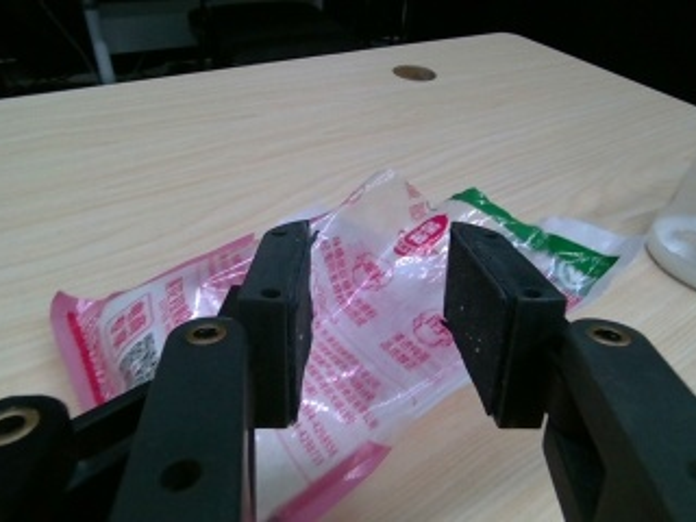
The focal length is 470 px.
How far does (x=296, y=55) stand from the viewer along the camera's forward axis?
1182 mm

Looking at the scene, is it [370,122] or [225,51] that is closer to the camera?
[370,122]

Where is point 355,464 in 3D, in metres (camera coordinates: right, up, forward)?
(0.002, -0.068, 0.158)

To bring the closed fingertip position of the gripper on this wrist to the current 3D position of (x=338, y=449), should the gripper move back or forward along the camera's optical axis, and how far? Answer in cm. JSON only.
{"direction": "forward", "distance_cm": 4.1}

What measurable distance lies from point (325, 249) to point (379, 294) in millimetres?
30

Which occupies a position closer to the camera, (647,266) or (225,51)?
(647,266)

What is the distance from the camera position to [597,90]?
1.785ft

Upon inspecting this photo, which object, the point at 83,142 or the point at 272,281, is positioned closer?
the point at 272,281

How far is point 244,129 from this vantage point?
398 mm

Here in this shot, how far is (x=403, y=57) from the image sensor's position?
0.568 m

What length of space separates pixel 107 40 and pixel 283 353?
1693 mm

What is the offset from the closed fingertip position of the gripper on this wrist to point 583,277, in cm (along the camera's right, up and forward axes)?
(8.2, 0.1, 6.9)

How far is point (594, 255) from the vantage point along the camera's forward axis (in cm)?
18.7

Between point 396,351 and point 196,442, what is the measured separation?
0.131 meters

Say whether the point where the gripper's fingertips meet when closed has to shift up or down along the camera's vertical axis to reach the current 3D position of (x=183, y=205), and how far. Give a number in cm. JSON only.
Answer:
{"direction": "up", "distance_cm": 4.4}

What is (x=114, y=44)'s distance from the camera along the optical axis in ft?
4.768

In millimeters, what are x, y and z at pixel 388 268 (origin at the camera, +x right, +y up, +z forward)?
(18, -3, 213)

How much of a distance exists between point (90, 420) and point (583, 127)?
1.646 feet

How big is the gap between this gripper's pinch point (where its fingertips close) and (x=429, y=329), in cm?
7.6

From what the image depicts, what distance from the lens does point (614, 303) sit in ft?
0.909

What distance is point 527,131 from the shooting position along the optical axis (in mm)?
442

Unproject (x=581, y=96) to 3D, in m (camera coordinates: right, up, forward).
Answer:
(0.261, 0.183, 0.524)

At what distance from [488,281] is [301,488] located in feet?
0.347

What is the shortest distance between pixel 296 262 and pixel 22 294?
222mm

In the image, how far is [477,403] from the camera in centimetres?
21.9

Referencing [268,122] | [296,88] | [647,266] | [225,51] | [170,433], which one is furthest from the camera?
[225,51]

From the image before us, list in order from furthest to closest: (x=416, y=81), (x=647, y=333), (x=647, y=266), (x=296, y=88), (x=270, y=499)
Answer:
(x=416, y=81) → (x=296, y=88) → (x=647, y=266) → (x=647, y=333) → (x=270, y=499)
